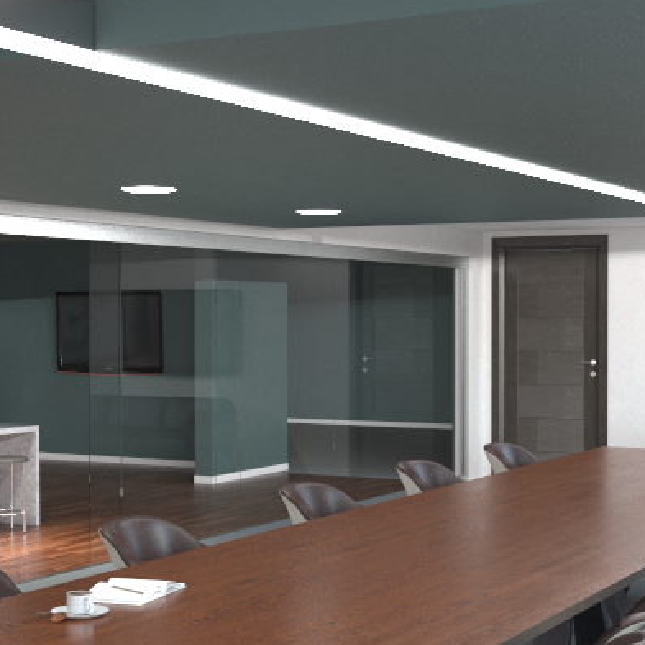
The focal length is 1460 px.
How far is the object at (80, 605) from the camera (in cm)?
366.5
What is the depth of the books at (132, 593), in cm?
394.7
